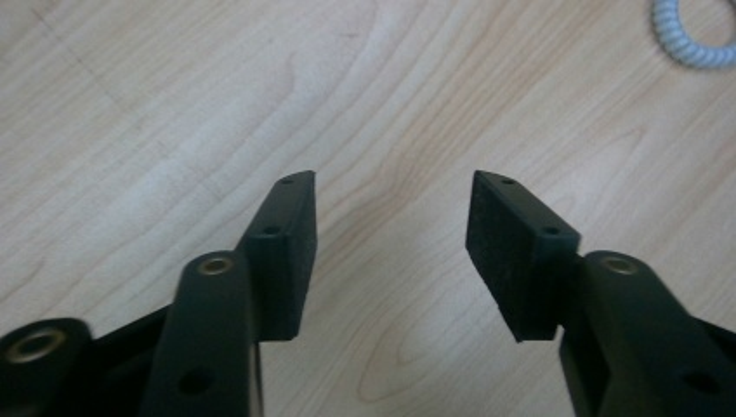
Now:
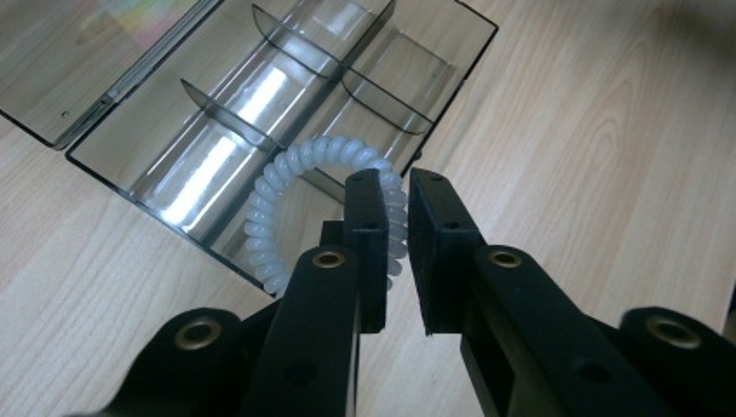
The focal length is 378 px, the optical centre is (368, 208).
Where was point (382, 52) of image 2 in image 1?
out of view
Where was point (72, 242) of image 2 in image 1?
out of view
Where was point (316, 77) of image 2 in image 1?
out of view
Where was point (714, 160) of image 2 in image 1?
out of view
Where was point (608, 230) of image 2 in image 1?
out of view
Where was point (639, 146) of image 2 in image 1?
out of view
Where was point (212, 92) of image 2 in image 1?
out of view
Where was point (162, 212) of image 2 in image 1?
out of view
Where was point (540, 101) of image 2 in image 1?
out of view
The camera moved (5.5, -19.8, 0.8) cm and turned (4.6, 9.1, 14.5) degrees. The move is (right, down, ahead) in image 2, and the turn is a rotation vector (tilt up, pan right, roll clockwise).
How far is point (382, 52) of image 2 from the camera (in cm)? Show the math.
Same point in image 1: out of view, so can't triangulate
Estimated depth ≈ 24.1 cm
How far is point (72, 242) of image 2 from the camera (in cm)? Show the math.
Same point in image 1: out of view, so can't triangulate
Estimated depth ≈ 18.8 cm
